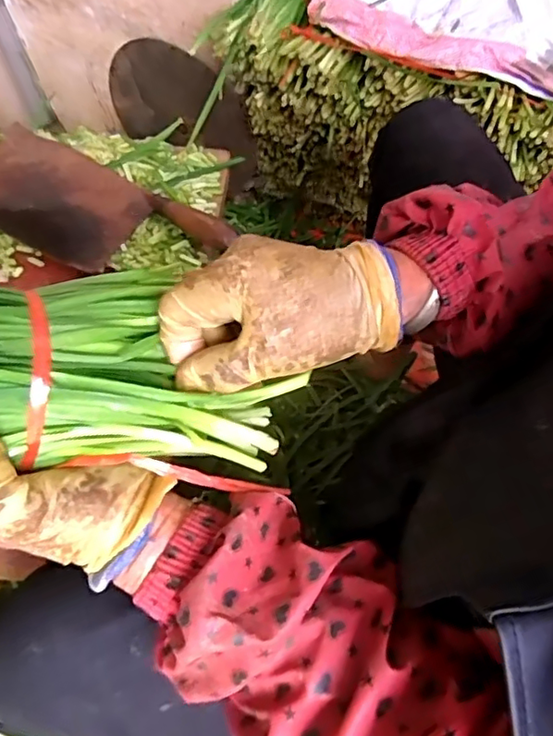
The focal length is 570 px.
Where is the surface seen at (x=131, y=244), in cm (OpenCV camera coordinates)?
(-15.4, -13.8, 64.6)

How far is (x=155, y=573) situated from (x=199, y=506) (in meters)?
0.040

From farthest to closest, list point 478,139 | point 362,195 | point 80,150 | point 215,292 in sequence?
point 362,195
point 80,150
point 478,139
point 215,292

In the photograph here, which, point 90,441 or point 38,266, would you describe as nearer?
point 90,441

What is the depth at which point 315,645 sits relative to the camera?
27.7 centimetres

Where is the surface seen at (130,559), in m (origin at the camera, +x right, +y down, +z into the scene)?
(-0.068, 0.092, 0.294)

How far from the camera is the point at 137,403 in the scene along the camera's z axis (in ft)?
0.930

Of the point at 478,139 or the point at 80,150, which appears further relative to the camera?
the point at 80,150

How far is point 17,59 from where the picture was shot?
916 mm

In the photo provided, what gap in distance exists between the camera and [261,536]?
1.002 feet

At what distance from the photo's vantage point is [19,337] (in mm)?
269

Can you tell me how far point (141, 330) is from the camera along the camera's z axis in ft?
1.007

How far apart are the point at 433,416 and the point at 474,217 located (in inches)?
9.00

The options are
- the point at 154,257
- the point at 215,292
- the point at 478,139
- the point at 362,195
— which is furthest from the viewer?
the point at 362,195

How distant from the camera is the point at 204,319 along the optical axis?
288 millimetres

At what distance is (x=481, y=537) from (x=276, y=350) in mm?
127

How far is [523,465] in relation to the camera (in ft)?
0.831

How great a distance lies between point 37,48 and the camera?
910mm

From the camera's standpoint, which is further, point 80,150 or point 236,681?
point 80,150

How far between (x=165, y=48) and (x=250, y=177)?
228 mm

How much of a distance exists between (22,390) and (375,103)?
23.84 inches

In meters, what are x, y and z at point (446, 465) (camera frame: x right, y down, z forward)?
(0.091, 0.051, 0.296)

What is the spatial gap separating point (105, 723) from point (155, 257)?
44.1 cm
